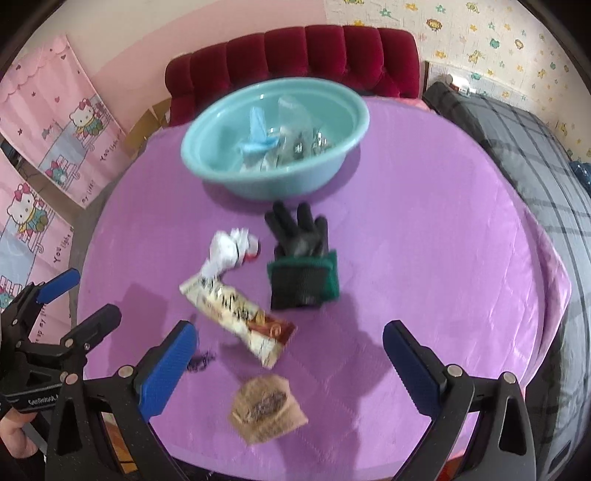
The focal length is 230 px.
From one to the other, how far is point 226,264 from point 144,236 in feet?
0.638

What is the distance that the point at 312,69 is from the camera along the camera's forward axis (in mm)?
765

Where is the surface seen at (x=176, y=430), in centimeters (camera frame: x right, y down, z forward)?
(-14.8, 22.3, 20.1)

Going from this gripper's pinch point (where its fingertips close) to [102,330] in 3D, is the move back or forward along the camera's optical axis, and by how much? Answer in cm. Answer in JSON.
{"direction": "back", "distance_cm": 2.1}

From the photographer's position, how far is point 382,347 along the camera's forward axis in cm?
21.4

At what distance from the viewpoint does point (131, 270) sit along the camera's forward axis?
0.308 meters

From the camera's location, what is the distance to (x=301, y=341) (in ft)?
0.770

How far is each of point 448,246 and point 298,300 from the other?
20.5 centimetres

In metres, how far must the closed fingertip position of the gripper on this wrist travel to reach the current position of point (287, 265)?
0.099

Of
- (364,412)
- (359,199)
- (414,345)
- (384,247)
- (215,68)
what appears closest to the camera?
(414,345)

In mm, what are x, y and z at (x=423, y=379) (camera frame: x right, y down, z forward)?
(52, 48, 69)

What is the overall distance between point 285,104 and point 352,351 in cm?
35.3

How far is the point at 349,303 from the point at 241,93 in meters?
0.391

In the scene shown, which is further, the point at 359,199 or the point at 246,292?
the point at 359,199

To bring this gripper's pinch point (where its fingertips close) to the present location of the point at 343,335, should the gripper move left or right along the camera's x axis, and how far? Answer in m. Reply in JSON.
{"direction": "right", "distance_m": 0.055}

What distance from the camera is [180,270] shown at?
11.61 inches

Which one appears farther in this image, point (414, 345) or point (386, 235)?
point (386, 235)

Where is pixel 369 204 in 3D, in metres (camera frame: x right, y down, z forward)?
(0.105, -0.070, 0.290)

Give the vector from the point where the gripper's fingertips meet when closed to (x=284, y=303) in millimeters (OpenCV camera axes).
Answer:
(-8, 9, 92)

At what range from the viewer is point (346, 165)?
0.327 m

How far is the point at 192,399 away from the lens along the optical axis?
0.219m

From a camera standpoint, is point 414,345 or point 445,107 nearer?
point 414,345

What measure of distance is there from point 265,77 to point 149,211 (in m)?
0.863

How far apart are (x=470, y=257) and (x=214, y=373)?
0.350 meters

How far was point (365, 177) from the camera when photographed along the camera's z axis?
31.1 cm

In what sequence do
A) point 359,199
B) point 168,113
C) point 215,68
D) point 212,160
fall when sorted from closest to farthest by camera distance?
point 359,199
point 212,160
point 215,68
point 168,113

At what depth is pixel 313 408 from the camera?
0.201 m
